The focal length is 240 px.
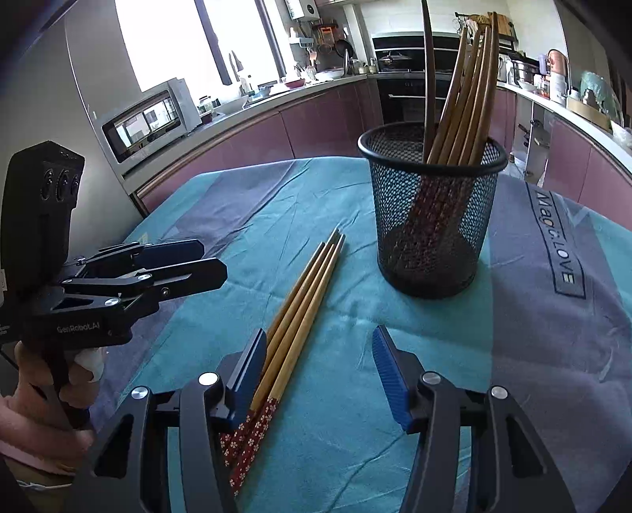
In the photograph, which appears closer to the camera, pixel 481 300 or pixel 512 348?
pixel 512 348

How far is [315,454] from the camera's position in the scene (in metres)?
0.103

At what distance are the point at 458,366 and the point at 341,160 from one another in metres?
0.292

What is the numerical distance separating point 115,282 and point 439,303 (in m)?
0.191

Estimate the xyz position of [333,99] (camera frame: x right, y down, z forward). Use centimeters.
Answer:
(10.0, -113.5, 128.4)

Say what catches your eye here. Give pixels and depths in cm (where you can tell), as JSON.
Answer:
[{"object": "microwave", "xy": [150, 118], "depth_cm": 57.0}, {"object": "black mesh holder", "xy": [431, 221]}]

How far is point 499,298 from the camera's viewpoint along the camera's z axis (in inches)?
5.35

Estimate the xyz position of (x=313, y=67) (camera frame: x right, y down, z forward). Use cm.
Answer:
(-3.7, -186.3, 160.5)

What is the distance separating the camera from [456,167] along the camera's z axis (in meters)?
0.084

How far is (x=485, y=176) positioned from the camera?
0.084 m

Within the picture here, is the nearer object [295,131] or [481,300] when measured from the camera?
[481,300]

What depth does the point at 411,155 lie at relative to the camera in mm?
148

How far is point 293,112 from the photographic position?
0.984 meters

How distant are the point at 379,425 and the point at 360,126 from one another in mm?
2134

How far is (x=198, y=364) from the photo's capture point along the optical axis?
0.157 metres

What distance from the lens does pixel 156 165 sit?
52.2cm

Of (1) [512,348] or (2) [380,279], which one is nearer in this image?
(1) [512,348]

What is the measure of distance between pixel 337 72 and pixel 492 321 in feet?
7.063
